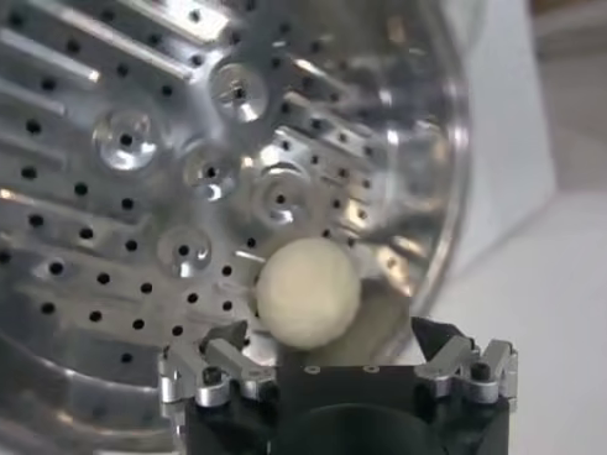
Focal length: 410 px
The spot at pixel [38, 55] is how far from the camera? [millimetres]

I'd estimate 209 mm.

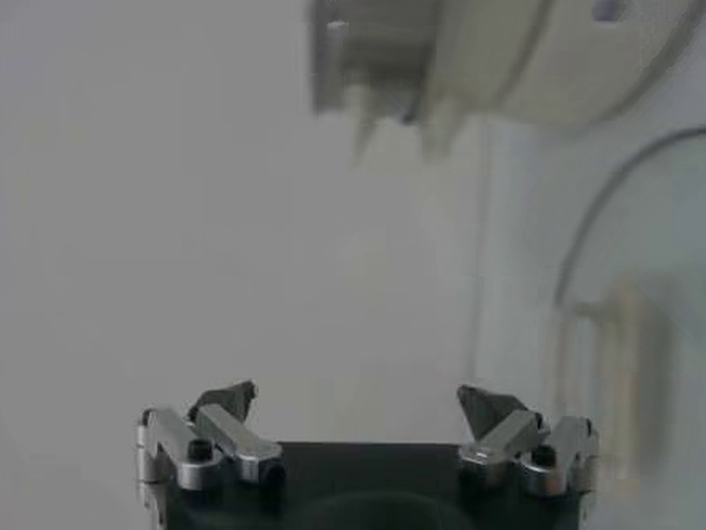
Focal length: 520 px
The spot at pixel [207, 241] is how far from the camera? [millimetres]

I'd estimate 682 mm.

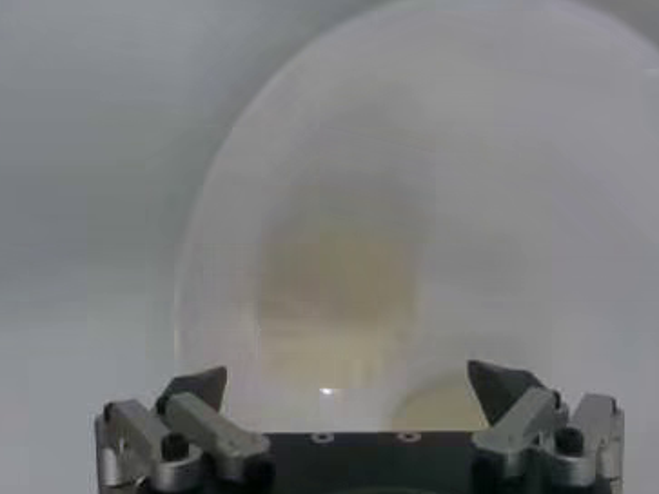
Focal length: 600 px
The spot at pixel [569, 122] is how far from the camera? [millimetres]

I'd estimate 308 mm.

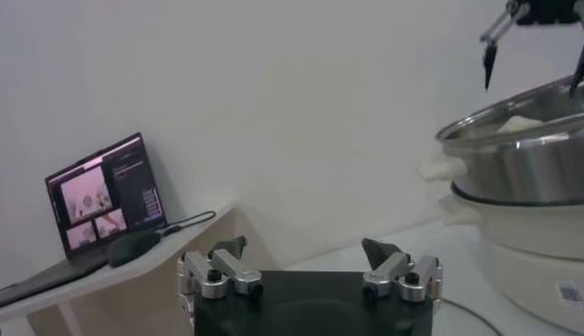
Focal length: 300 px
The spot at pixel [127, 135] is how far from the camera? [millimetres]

I'd estimate 816 mm.

